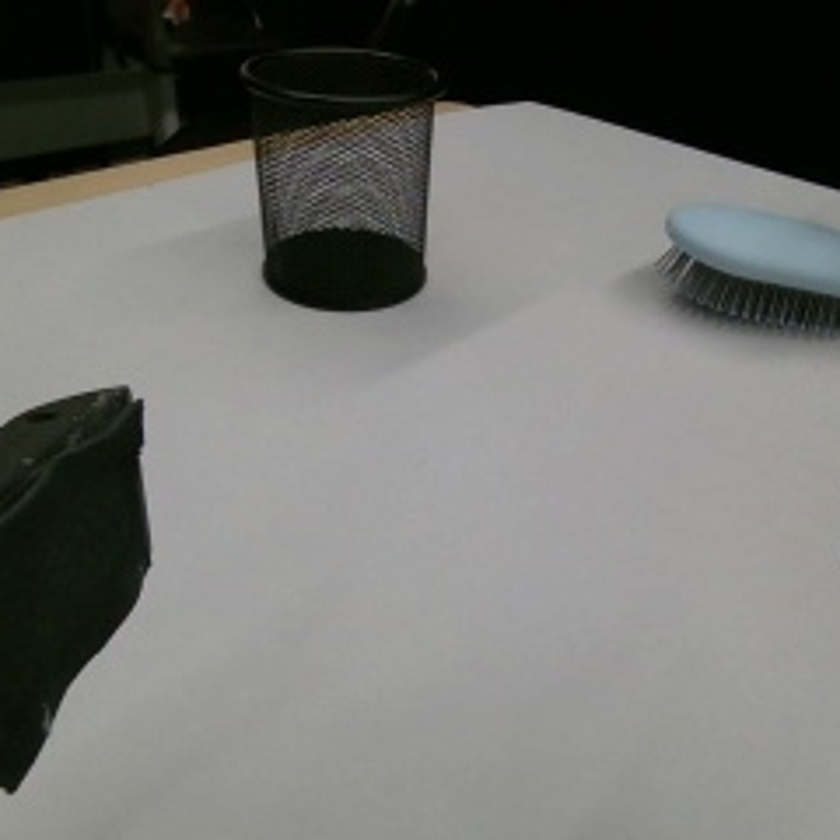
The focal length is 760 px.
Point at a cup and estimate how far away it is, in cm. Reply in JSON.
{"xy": [316, 208], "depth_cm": 33.2}
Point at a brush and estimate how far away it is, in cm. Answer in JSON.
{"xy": [764, 271], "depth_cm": 35.5}
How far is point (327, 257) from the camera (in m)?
0.346
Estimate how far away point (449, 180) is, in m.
0.522
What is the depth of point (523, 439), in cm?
29.2
